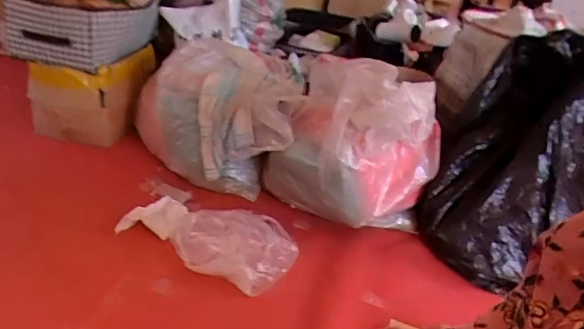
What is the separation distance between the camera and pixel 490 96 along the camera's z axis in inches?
61.87

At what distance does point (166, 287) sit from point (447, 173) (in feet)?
2.63

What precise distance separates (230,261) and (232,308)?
4.13 inches

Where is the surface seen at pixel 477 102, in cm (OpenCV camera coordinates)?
(59.5, -19.8, 156.9)

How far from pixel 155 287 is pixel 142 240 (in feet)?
0.57

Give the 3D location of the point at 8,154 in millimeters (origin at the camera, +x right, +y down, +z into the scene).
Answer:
(-784, -28, 1363)

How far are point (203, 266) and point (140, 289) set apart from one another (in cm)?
13.8

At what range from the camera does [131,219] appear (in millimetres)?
1188

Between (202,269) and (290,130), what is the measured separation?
16.02 inches

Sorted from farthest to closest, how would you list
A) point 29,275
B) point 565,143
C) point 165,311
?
point 565,143
point 29,275
point 165,311

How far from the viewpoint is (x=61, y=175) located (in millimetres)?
1371

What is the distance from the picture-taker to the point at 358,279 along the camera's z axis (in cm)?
115.4

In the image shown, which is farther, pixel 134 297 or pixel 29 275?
pixel 29 275

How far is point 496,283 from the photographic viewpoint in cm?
117.3

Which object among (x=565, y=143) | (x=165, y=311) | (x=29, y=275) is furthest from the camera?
(x=565, y=143)

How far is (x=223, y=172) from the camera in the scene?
1.38 meters

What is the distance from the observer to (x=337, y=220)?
4.174ft

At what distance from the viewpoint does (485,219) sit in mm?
1209

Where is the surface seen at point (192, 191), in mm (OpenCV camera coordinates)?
(-283, 76, 1399)

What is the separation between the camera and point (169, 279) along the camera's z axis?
1.06 m

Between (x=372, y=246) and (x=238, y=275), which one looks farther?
(x=372, y=246)

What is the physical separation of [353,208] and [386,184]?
0.11 m

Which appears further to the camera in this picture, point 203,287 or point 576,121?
point 576,121
